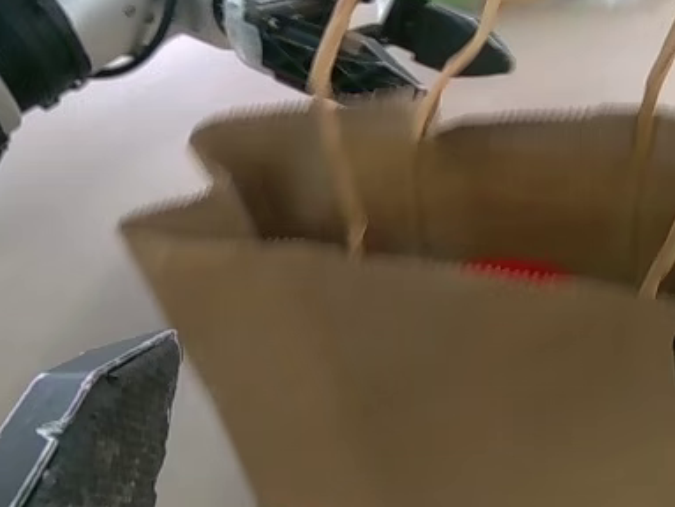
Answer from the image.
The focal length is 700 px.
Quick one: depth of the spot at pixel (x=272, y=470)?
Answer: 24.7 centimeters, roughly.
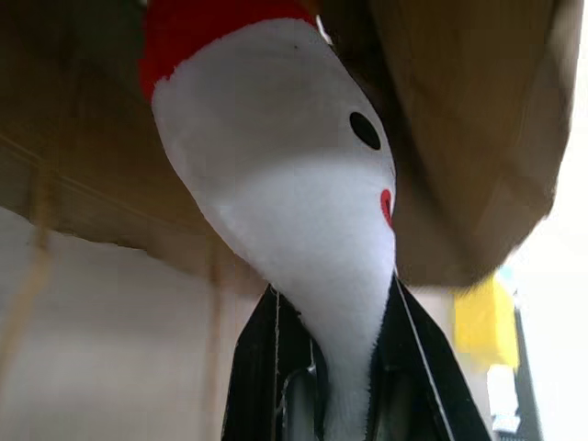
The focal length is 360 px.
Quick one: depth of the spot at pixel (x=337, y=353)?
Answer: 6.4 centimeters, roughly.
